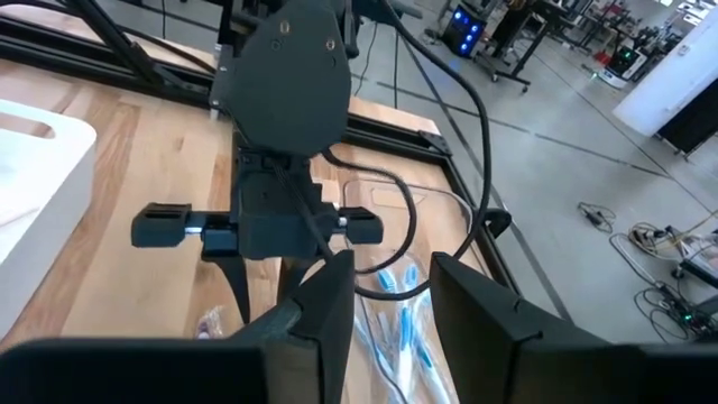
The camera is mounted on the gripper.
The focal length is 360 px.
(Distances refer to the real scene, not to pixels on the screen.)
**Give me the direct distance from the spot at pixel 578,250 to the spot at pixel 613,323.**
1.8 ft

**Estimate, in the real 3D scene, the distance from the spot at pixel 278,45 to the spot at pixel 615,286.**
9.1 ft

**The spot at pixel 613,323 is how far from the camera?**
6.7 ft

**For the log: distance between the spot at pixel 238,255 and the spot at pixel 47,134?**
0.8 ft

